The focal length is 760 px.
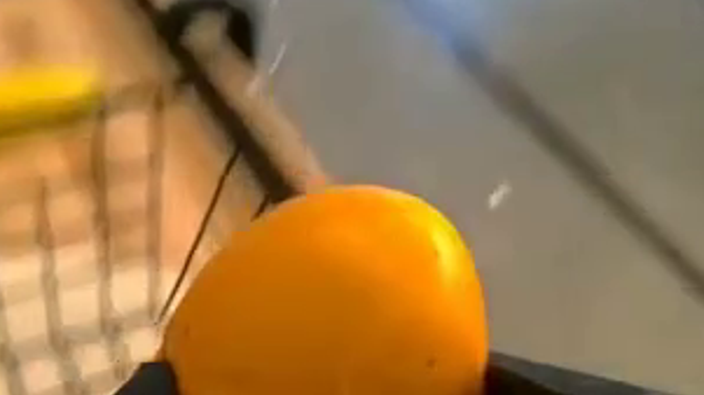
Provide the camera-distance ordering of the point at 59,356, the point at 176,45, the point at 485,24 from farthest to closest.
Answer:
the point at 485,24, the point at 176,45, the point at 59,356

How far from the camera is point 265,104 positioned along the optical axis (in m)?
0.502

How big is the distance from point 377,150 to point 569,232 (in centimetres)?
48.0

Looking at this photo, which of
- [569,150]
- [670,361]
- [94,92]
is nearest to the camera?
[94,92]

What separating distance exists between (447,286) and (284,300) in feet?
0.064

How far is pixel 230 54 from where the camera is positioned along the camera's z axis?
526 mm

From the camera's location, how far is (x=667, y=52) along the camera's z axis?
2.541 m

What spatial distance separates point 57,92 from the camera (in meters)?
0.432

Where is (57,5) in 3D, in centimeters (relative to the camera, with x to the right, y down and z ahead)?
(-21.1, -13.7, 53.0)

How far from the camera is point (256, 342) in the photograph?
89 mm

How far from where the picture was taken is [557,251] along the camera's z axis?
1.777m

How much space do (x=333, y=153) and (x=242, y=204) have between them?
1370 millimetres

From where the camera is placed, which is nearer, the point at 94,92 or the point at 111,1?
the point at 94,92

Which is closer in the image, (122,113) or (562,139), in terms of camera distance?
(122,113)

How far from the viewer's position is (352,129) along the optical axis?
6.195ft

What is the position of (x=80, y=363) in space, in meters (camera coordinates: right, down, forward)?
(-0.130, 0.079, 0.346)

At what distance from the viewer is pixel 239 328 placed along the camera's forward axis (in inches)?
3.53

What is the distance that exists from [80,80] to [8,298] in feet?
0.485

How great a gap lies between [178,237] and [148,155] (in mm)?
67

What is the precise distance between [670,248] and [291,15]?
1.140 metres

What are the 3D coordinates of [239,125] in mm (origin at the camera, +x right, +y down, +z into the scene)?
(-72, -45, 478)

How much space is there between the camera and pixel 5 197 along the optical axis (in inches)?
15.80
